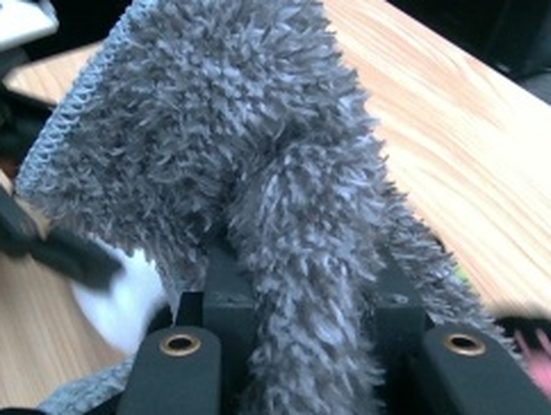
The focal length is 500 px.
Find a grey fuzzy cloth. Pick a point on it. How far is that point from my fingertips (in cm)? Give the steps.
Where the fingertips would meet: pixel (290, 275), depth ≈ 11.2 cm
Grey fuzzy cloth: pixel (208, 135), depth ≈ 9.4 cm
Forward = object depth - fingertip depth = 9.4 - 11.2 = -1.8 cm
Right of the fingertips ≈ -1.7 cm
Down from the fingertips ≈ -2.8 cm
Total distance = sqrt(forward^2 + right^2 + down^2) = sqrt((-1.8)^2 + (-1.7)^2 + (-2.8)^2) = 3.7 cm
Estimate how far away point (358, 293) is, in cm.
8.1
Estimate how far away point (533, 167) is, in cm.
36.0
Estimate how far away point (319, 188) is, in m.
0.088
